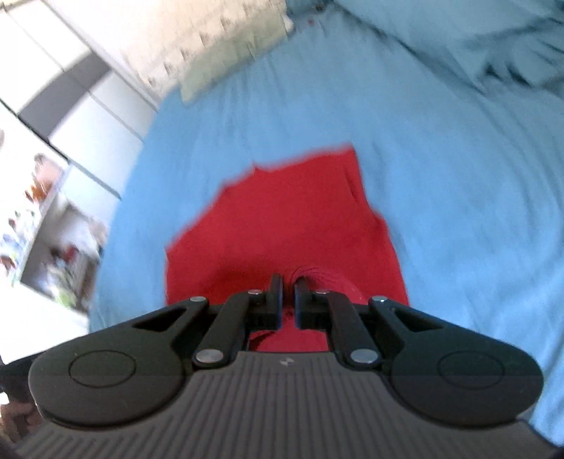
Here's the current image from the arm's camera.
Give the depth of point (243, 415) relative to the camera. Report lengths in mm. Answer: 42 mm
Where in the image can you see the bedcover? Don't guess: give "N/A" if it isn't shown. Answer: (440, 176)
